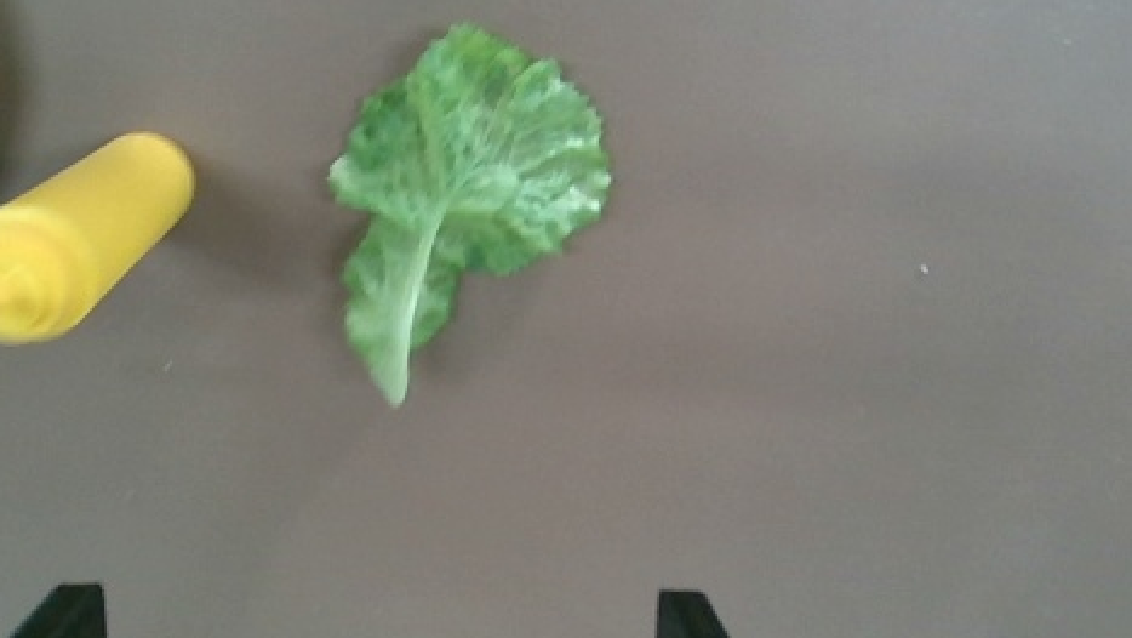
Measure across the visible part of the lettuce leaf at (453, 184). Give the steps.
True span ≈ 13.8 cm
Edge pixels: (348, 284), (565, 80)
Span in the image = √((565 - 348)² + (284 - 80)²) = 298 px
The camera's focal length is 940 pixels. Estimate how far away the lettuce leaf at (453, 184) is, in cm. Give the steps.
Depth = focal length · true span / span in the image = 940 · 13.8 / 298 = 43.5 cm
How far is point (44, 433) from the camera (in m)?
0.500
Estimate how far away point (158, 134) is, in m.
0.442
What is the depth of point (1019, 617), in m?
0.522
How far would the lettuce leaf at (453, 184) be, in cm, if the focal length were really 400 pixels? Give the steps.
Depth = focal length · true span / span in the image = 400 · 13.8 / 298 = 18.5 cm
